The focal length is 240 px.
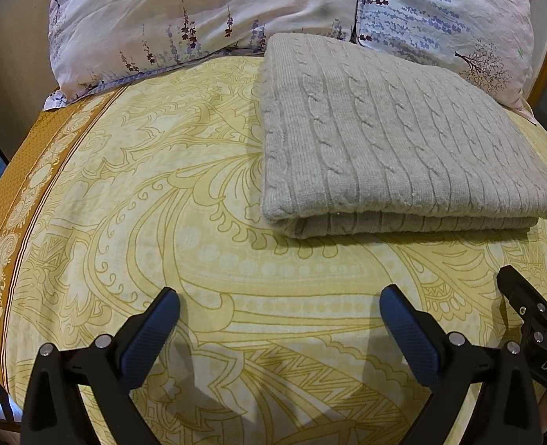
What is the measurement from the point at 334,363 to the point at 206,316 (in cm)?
6.6

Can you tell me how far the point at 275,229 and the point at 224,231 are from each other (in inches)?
1.26

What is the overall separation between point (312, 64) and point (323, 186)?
3.99 inches

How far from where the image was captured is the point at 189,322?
108 mm

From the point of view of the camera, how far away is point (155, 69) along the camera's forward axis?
0.902ft

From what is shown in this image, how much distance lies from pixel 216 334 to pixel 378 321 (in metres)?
0.081

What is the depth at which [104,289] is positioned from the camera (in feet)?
0.379

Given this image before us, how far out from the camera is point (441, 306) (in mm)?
106

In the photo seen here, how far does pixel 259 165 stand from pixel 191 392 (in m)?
0.142

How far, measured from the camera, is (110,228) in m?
0.138

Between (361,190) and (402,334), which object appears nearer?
(402,334)

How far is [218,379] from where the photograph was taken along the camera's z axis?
3.69 inches

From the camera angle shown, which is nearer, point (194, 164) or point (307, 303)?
point (307, 303)

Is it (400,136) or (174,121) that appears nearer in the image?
(400,136)

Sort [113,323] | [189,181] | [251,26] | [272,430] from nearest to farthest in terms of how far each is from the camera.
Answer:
[272,430] < [113,323] < [189,181] < [251,26]

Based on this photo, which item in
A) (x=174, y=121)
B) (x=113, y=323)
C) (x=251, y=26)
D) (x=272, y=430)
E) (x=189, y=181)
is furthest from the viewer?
(x=251, y=26)

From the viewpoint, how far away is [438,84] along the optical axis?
0.146 meters

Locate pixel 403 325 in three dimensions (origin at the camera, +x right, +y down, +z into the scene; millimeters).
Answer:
(53, 43, 82)

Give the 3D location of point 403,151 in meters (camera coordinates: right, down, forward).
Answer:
(0.071, -0.039, 0.114)

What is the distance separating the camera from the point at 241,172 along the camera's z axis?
157 millimetres

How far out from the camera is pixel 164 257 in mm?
125

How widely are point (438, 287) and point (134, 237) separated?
0.186 metres

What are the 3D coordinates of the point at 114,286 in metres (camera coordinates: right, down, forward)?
(-0.094, 0.037, 0.116)
